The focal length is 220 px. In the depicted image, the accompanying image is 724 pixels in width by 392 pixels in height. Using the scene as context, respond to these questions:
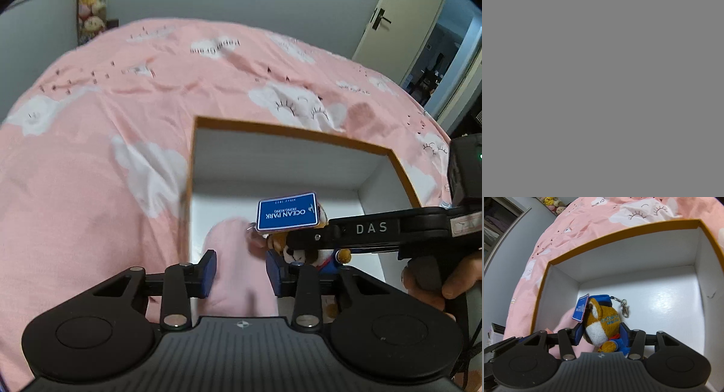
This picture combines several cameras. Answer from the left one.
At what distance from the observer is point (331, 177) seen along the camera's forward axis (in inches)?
13.33

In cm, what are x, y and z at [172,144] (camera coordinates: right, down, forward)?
(-9.4, -7.7, 29.3)

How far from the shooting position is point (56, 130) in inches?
8.99

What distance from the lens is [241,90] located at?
42.4 centimetres

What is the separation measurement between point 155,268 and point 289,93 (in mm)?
441

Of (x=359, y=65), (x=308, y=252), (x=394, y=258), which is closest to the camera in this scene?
(x=308, y=252)

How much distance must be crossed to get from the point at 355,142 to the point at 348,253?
0.544 ft

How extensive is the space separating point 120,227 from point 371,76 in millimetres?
1307

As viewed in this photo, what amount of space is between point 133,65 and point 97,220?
0.50 metres

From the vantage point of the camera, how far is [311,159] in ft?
0.98

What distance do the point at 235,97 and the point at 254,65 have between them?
246mm

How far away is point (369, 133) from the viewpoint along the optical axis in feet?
1.38

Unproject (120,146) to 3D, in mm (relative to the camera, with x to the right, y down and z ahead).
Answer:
(-144, -65, 233)

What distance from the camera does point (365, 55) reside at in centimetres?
163.4

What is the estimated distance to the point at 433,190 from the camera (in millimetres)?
343

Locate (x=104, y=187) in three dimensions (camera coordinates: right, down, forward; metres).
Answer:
(-0.126, -0.013, 0.178)

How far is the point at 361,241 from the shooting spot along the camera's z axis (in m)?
0.13

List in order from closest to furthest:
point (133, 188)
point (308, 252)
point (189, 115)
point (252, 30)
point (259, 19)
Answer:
1. point (308, 252)
2. point (133, 188)
3. point (189, 115)
4. point (252, 30)
5. point (259, 19)

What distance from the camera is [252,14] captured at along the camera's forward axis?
1.42 metres

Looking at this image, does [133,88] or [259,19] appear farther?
[259,19]

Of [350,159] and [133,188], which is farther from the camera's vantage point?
[350,159]

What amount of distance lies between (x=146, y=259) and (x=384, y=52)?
259.7 cm

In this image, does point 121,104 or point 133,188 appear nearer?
point 133,188
